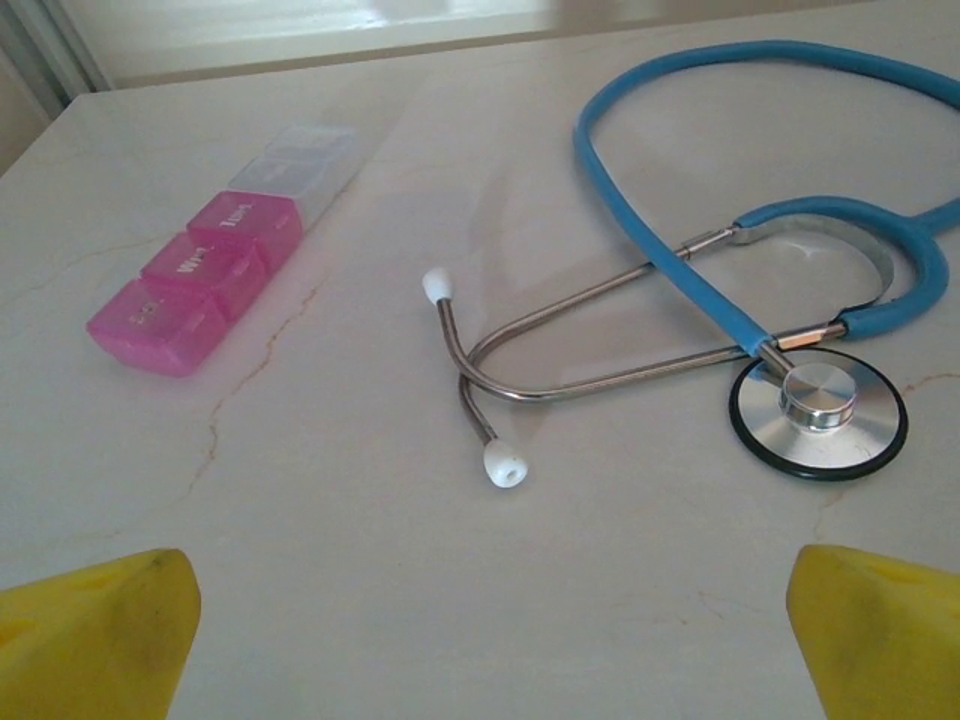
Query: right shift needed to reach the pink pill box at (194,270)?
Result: Nope.
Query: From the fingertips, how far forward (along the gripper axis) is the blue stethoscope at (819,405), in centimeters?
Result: 7.7 centimeters.
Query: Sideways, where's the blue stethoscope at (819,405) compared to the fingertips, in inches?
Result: 3.7 inches to the right.
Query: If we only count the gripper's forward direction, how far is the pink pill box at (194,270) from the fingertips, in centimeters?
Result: 15.0 centimeters.
